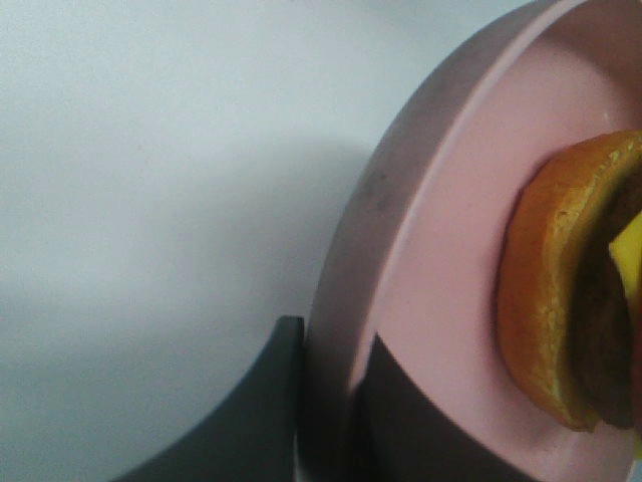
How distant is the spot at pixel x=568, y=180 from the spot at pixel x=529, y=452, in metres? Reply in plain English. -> The vector from the spot at pixel x=529, y=452 to the spot at pixel x=568, y=180 has a length of 0.092 m.
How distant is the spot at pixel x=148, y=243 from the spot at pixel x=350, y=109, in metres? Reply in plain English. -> The vector from the spot at pixel x=350, y=109 to the spot at pixel x=148, y=243 has a length of 0.135 m.
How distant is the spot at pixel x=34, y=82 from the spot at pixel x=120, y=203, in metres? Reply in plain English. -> The vector from the spot at pixel x=120, y=203 to the spot at pixel x=34, y=82 has a length of 0.055 m.
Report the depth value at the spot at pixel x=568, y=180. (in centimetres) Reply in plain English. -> The camera sees the spot at pixel x=568, y=180 at a depth of 15.3 cm.
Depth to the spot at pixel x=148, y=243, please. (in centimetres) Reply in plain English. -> Seen from the camera, the spot at pixel x=148, y=243 lies at a depth of 22.2 cm.
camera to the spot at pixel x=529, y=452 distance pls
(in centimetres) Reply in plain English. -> The spot at pixel x=529, y=452 appears at a camera distance of 17.0 cm.
